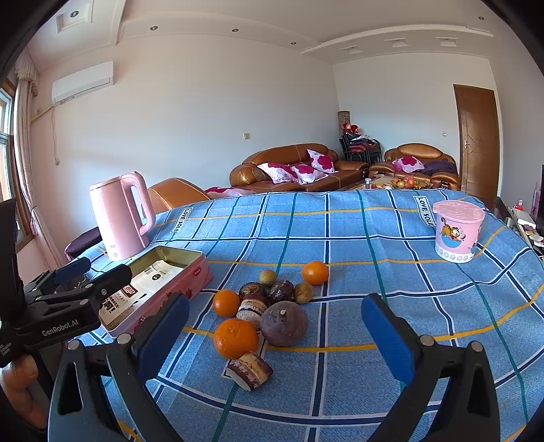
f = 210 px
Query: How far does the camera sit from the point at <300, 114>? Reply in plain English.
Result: Approximately 3.23 m.
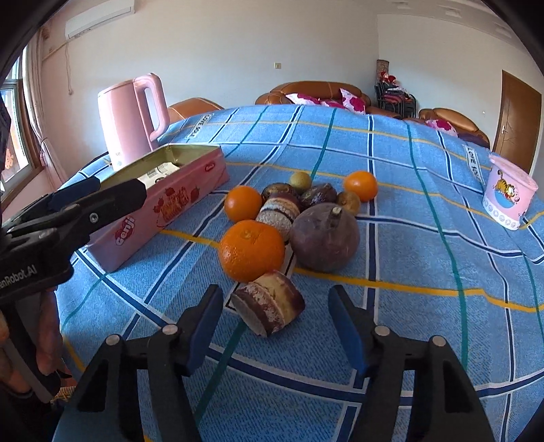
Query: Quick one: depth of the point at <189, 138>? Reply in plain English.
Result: That's 0.42 m.
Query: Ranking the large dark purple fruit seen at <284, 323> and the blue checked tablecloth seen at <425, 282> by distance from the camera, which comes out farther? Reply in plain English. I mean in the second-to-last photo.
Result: It would be the blue checked tablecloth.
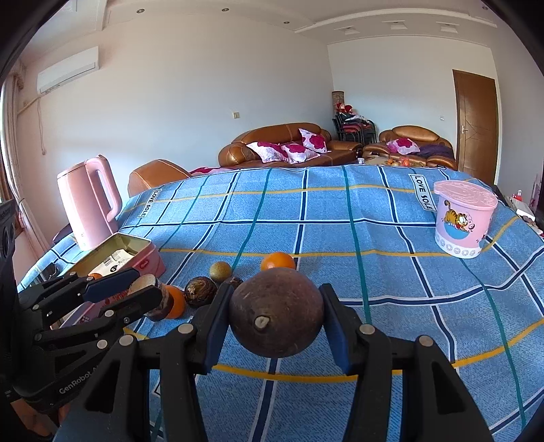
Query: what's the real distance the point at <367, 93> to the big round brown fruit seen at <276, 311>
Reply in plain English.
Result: Looks like 4.54 m.
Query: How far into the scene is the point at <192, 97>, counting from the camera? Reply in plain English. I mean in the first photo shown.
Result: Depth: 2.05 m.
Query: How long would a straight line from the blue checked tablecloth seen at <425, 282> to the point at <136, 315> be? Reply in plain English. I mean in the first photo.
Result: My estimate is 0.39 m.
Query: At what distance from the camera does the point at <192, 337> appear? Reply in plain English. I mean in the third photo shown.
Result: Maybe 0.07 m.
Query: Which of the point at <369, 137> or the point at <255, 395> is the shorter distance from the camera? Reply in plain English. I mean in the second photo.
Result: The point at <255, 395> sits closer.
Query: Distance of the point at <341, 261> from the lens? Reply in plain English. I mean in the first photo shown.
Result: Looks like 0.32 m.
